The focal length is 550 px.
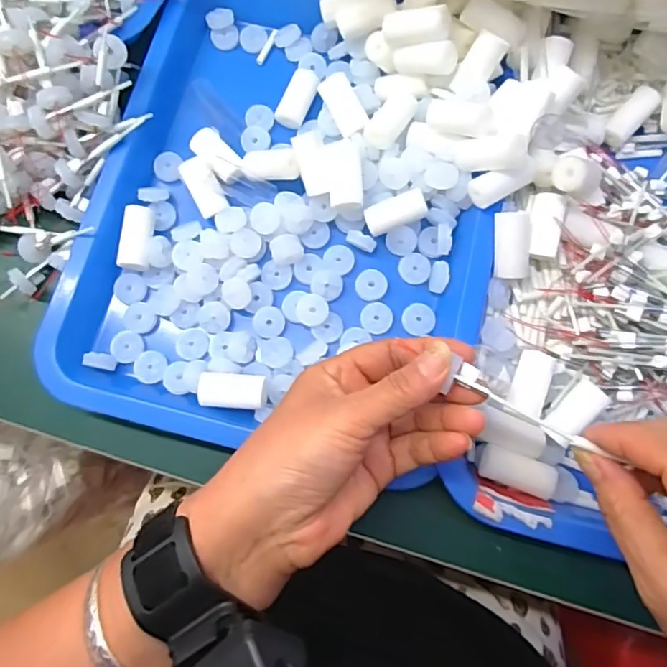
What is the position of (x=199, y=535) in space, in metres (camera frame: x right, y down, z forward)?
(-0.057, 0.084, 0.241)

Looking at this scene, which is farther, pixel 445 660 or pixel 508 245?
pixel 445 660

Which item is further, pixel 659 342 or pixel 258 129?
pixel 258 129

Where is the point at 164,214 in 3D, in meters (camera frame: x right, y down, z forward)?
(-0.119, -0.085, 0.378)

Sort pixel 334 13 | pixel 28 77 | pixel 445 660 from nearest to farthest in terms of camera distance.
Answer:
1. pixel 28 77
2. pixel 334 13
3. pixel 445 660

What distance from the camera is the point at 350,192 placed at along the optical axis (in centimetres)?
34.6

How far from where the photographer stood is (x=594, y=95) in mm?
380

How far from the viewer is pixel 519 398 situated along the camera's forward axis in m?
0.336

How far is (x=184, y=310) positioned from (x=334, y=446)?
168 mm

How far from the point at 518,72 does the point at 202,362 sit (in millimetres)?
279

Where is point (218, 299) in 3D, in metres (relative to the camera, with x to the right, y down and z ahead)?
(-0.078, -0.024, 0.367)

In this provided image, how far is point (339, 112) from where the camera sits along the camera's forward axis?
0.367 meters

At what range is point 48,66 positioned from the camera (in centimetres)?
32.9

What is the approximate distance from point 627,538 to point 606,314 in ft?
0.505

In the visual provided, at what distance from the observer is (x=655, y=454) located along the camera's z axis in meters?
0.221

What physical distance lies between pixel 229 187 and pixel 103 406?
0.166m

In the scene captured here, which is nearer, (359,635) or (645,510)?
(645,510)

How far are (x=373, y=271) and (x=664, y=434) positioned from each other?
195mm

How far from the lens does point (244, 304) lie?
360mm

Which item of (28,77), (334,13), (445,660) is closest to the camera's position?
(28,77)

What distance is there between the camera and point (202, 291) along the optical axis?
0.358 metres

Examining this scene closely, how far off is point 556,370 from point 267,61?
30.2 centimetres

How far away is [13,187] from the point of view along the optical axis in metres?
0.354
